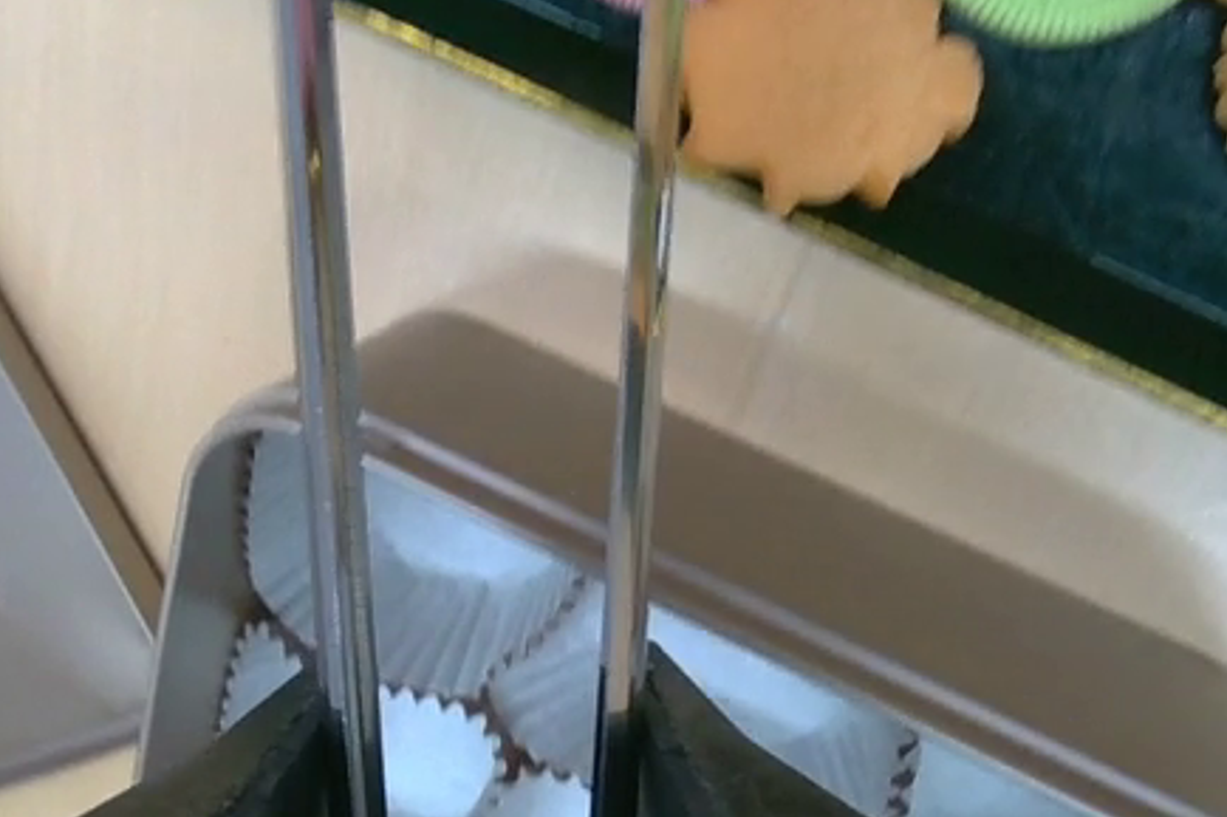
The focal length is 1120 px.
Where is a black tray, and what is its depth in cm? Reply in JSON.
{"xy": [1095, 207], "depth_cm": 16.0}
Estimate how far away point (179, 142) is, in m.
0.22
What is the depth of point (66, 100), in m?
0.23
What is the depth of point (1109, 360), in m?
0.15
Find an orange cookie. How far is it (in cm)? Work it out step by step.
Position in the image: (824, 80)
Edges: (685, 74), (979, 74)
Apparent size = 979 - 685 = 294 px
Actual size ≈ 3.9 cm
Depth = focal length · actual size / apparent size = 1120 · 3.9 / 294 = 14.9 cm
